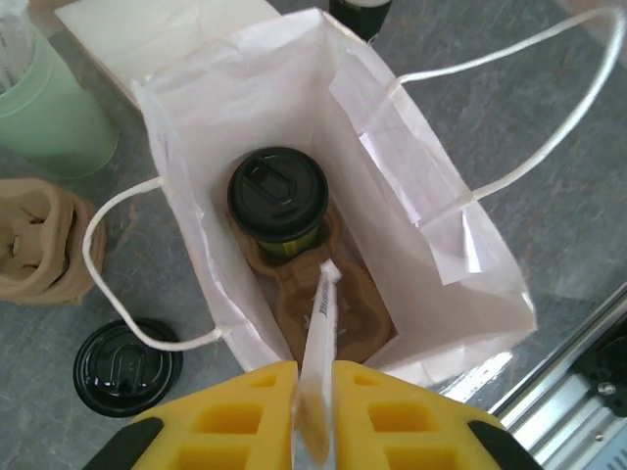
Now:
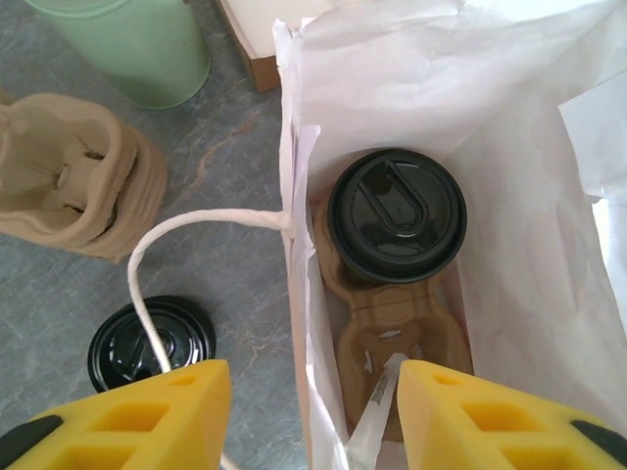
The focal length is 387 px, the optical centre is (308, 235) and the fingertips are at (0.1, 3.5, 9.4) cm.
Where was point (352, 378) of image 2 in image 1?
[293, 333]
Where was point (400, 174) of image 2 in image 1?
[270, 164]
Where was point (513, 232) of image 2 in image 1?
[352, 177]
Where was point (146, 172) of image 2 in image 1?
[85, 222]
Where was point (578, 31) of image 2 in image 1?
[316, 45]
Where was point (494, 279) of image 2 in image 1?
[361, 218]
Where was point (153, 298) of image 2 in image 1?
[117, 321]
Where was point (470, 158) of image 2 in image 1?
[315, 139]
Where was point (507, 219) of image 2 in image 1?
[347, 171]
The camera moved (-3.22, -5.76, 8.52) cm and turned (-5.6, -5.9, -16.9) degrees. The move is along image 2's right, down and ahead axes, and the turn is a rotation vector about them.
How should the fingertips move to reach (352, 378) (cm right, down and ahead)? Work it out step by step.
Same point in image 1: (293, 333)
Lens distortion: small
With the camera's turn undone = (293, 333) rotated by (5.6, 5.9, 16.9) degrees = (310, 291)
Shift in y = 291 - 378 = -87 px
Pixels from centre = 291 - 235 = 56 px
Depth = (focal length * move down - pixels from centre * move ahead) / shift = (387 * (-5.76) - 56 * 8.52) / (-87) = (-2229.12 - 477.12) / (-87) = -2706.24 / (-87) = 31.1 cm
Right of the camera = (x - centre x) * depth / focal length = (352 - 308) * 31.1 / 387 = 3.5 cm
Down from the camera = (y - centre y) * depth / focal length = (378 - 235) * 31.1 / 387 = 11.5 cm
Offset = (right, down, depth) - fingertips = (3.5, 11.5, 31.1) - (0.1, 3.5, 9.4) = (3.4, 8.0, 21.7) cm
Between the fingers? no
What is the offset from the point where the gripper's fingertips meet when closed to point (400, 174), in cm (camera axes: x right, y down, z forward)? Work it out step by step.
Same point in image 1: (270, 164)
Lens distortion: small
With the camera's turn undone = (270, 164) rotated by (5.6, 5.9, 16.9) degrees = (337, 122)
Shift in x = 337 - 400 = -63 px
Pixels from centre = 337 - 308 = 29 px
Depth = (focal length * move right - pixels from centre * move ahead) / shift = (387 * (-3.22) - 29 * 8.52) / (-63) = (-1246.14 - 247.08) / (-63) = -1493.22 / (-63) = 23.7 cm
Right of the camera = (x - centre x) * depth / focal length = (400 - 308) * 23.7 / 387 = 5.6 cm
Down from the camera = (y - centre y) * depth / focal length = (174 - 235) * 23.7 / 387 = -3.7 cm
Offset = (right, down, depth) - fingertips = (5.6, -3.7, 23.7) - (0.1, 3.5, 9.4) = (5.5, -7.2, 14.3) cm
Between the fingers? no
